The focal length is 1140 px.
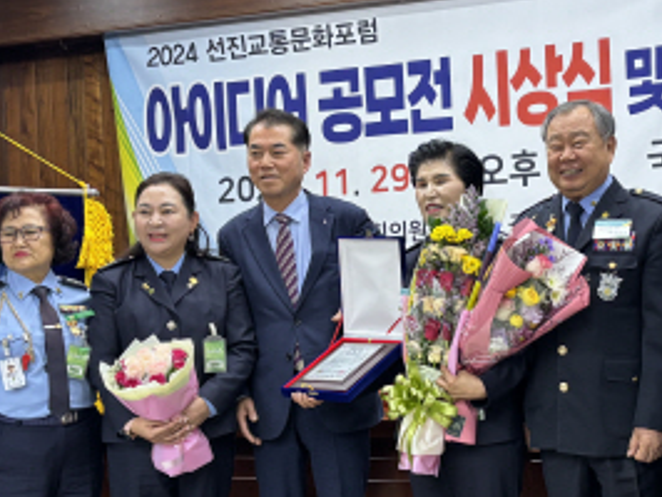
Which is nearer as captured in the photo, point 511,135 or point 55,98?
point 511,135

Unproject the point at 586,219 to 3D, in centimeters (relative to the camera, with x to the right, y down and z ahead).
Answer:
(63, -7, 280)

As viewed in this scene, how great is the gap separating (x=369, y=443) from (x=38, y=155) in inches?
134

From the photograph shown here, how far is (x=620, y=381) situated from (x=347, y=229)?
0.97 metres

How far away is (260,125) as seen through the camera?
129 inches

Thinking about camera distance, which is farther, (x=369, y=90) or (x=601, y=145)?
(x=369, y=90)

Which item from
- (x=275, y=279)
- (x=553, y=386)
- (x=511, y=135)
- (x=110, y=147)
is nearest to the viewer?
(x=553, y=386)

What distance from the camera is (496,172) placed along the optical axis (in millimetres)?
4955

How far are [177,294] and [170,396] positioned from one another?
33 cm

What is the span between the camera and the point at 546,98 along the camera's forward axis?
4847 mm

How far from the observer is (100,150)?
238 inches

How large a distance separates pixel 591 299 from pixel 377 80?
8.86ft

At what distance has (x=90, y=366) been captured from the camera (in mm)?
3187

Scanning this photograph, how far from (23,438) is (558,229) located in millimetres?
1537

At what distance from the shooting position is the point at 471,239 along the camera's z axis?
8.97 feet

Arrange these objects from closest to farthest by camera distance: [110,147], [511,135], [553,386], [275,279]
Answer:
[553,386] < [275,279] < [511,135] < [110,147]

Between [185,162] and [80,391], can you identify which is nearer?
[80,391]

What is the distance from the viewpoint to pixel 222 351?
3159 millimetres

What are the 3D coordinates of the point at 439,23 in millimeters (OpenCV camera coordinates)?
(487, -999, 5112)

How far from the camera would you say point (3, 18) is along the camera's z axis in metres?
6.04

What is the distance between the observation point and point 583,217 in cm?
281

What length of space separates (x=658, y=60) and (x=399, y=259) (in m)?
2.08

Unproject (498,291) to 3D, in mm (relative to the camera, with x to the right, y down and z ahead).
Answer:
(395, 102, 2651)
